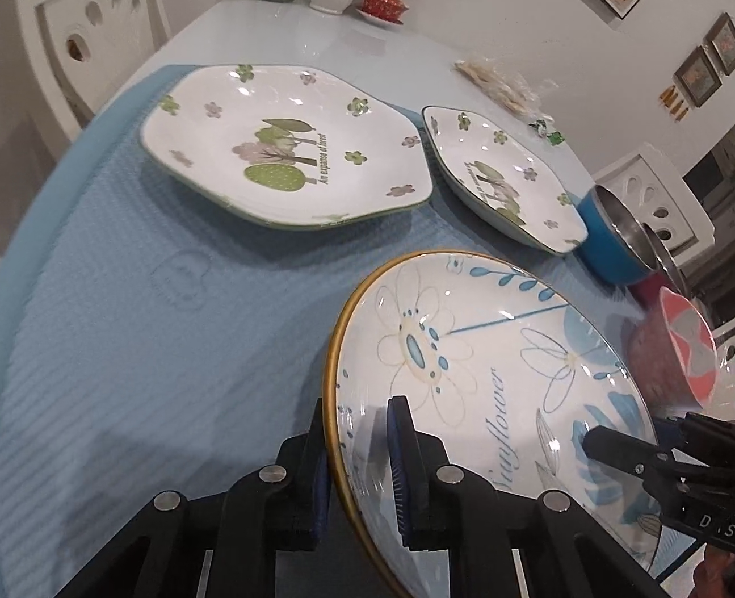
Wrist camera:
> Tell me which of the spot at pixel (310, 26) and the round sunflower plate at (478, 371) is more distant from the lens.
spot at pixel (310, 26)
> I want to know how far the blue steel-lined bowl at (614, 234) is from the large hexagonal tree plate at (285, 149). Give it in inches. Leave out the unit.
12.0
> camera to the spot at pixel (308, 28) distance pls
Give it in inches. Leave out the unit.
17.4
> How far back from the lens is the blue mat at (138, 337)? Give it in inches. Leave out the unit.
5.1
